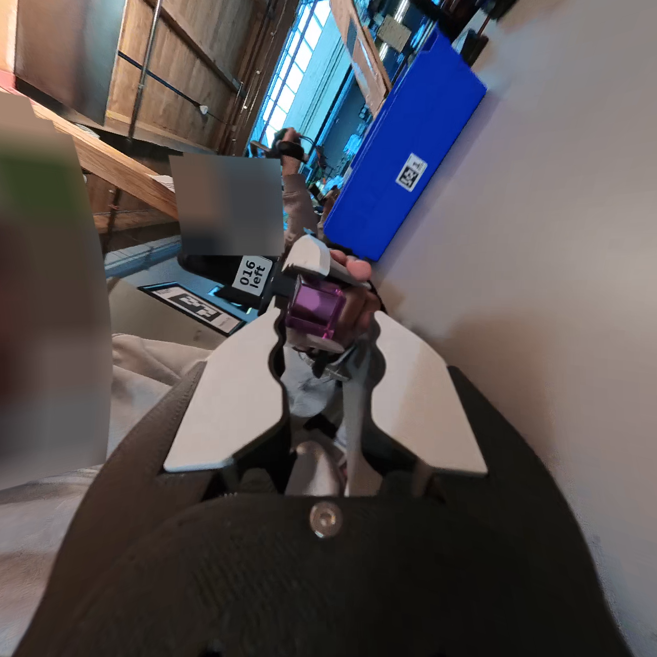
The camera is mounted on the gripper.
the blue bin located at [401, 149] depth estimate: 39 cm
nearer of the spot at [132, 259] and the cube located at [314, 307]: The cube located at [314, 307]
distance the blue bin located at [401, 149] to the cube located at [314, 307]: 36 cm
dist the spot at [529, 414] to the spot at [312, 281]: 11 cm
